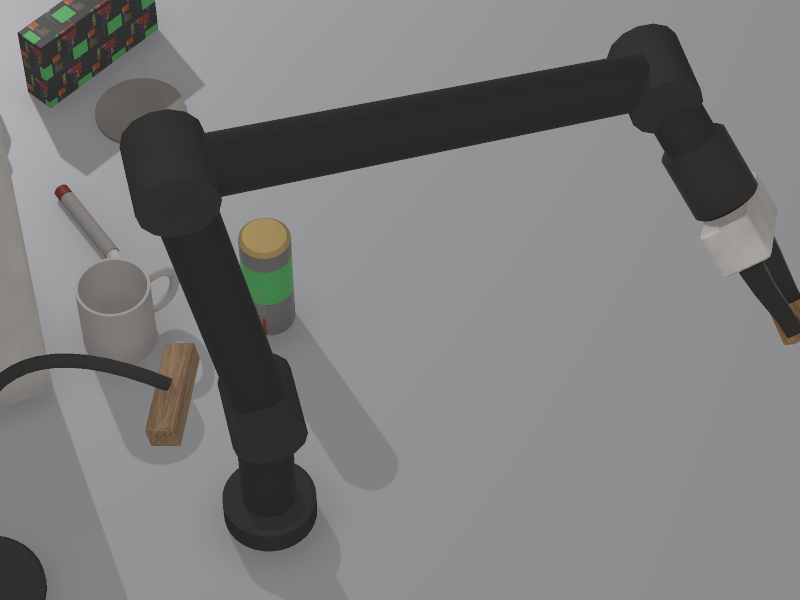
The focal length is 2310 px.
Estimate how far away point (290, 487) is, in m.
2.20
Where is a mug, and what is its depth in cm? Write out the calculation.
Pixel: (120, 308)
Edge pixels: (76, 299), (154, 316)
Span in pixels = sqrt((154 - 76)^2 + (316 - 299)^2) = 80 px
Actual span ≈ 8.3 cm
Distance = focal length * actual span / span in pixels = 2310 * 8.3 / 80 = 239.7 cm
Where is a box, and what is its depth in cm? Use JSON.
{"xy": [80, 43], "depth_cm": 257.1}
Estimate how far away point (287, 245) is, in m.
2.30
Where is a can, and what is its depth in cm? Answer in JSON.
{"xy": [269, 272], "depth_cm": 231.0}
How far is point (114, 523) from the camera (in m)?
2.25
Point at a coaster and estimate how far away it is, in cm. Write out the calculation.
Pixel: (133, 104)
Edge pixels: (97, 124), (172, 86)
Span in pixels = sqrt((172 - 97)^2 + (124 - 86)^2) = 84 px
Actual span ≈ 9.9 cm
Distance = focal length * actual span / span in pixels = 2310 * 9.9 / 84 = 272.2 cm
